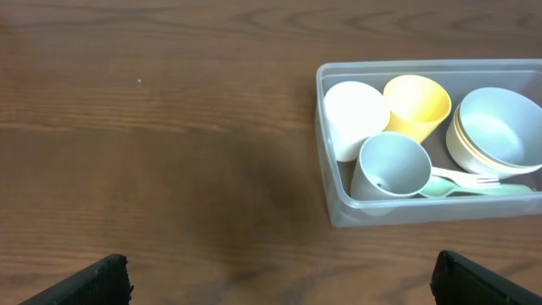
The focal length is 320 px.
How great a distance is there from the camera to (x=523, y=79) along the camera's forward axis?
41.2 centimetres

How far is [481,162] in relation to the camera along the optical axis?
0.375 m

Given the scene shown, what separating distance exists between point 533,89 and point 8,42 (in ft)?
2.608

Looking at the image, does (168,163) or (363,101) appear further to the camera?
(168,163)

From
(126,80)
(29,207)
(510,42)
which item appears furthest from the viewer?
(510,42)

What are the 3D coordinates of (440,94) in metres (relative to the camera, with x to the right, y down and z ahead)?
(0.202, -0.069, 0.376)

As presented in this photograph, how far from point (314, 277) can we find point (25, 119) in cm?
44.7

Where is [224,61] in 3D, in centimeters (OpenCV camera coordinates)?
(-7.5, -14.8, 52.0)

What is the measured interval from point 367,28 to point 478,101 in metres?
0.240

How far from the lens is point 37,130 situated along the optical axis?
441 millimetres

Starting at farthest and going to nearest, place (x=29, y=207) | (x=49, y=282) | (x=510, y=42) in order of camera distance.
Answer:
(x=510, y=42), (x=29, y=207), (x=49, y=282)

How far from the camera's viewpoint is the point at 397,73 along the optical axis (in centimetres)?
39.6

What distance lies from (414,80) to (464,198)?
0.162 meters

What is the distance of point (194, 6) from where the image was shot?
592 mm

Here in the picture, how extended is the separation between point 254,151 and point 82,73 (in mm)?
305

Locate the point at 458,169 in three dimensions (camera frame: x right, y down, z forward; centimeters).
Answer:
(25.4, 2.3, 42.6)

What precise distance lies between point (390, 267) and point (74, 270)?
1.154 feet

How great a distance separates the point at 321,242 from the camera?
371 millimetres

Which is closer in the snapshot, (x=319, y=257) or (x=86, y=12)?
(x=319, y=257)

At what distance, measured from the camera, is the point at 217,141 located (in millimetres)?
439

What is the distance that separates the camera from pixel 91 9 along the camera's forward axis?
1.905 ft

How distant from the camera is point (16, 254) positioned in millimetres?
354
